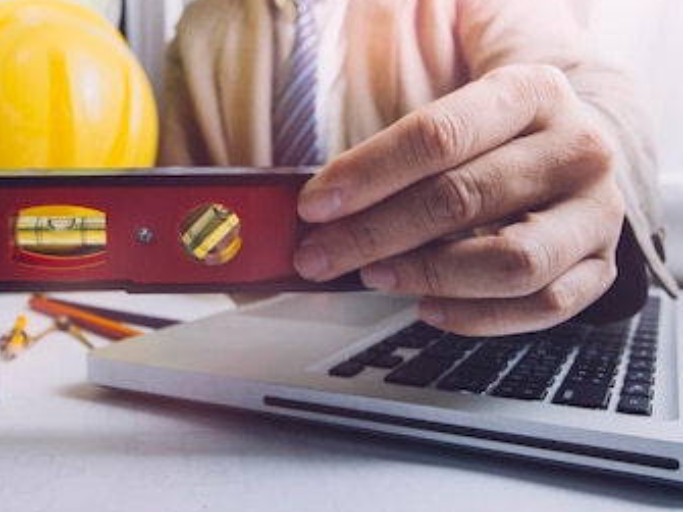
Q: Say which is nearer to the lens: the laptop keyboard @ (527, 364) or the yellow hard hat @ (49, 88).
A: laptop keyboard
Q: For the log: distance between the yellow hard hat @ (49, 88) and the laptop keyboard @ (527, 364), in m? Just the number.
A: 0.434
